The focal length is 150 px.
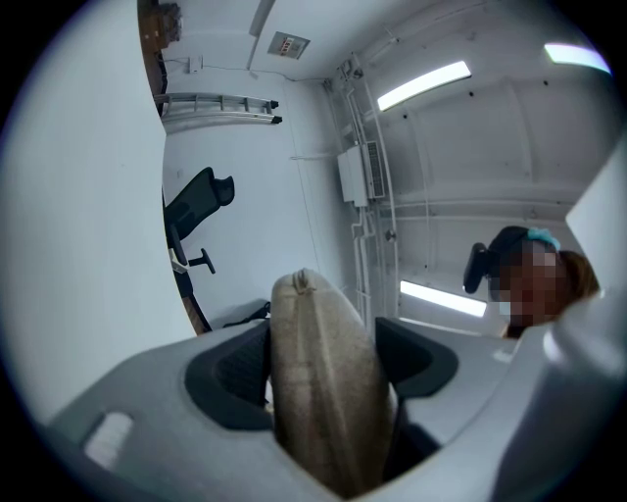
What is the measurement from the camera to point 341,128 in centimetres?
227.5

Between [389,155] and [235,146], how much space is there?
2294 millimetres

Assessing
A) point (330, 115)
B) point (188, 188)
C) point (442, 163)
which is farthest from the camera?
point (330, 115)

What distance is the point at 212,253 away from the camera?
160.5 cm

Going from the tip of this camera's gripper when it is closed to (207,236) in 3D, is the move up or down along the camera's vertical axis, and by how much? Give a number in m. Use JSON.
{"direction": "up", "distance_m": 0.186}

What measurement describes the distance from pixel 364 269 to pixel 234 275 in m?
1.95

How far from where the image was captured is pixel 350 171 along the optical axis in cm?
212.7

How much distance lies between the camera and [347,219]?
2.70m

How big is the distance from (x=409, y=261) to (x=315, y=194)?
79.29 inches

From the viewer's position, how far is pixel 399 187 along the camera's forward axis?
2.09 m

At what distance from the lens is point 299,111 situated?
1934 millimetres

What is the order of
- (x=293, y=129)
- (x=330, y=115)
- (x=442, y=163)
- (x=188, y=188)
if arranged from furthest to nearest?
(x=330, y=115) → (x=293, y=129) → (x=442, y=163) → (x=188, y=188)

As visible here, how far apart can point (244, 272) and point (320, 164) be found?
2.07 meters

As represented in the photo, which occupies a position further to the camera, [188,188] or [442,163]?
[442,163]

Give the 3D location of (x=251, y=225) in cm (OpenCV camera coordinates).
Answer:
(-92.0, -28.8, 184.5)

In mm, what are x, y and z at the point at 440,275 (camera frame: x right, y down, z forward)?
(1934, 445, 1970)

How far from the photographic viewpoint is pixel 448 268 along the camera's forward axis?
1.83m

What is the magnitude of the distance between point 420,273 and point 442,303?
87.0 cm

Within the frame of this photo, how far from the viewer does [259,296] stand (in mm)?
1982

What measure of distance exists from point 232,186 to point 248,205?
836mm

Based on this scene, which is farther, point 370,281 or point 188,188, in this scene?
point 370,281

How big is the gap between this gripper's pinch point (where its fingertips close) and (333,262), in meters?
2.55

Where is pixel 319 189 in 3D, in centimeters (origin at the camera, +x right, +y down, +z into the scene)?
(-0.7, -95.7, 233.8)

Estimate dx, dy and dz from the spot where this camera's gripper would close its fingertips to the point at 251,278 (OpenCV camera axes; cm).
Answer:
(-96.3, 38.3, 179.5)

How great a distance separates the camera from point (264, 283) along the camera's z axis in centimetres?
200.9

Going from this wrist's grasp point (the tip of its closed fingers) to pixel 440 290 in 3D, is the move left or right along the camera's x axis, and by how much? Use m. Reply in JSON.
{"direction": "right", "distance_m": 1.486}

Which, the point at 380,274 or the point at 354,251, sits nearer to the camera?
the point at 380,274
